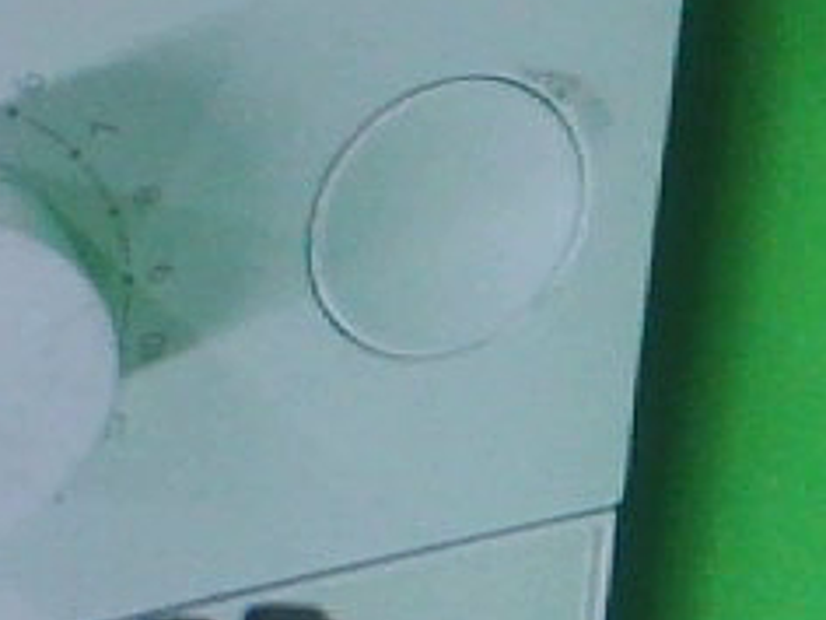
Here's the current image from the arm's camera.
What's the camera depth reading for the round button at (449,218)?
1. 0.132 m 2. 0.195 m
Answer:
2.
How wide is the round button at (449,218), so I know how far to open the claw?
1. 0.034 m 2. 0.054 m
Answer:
1.
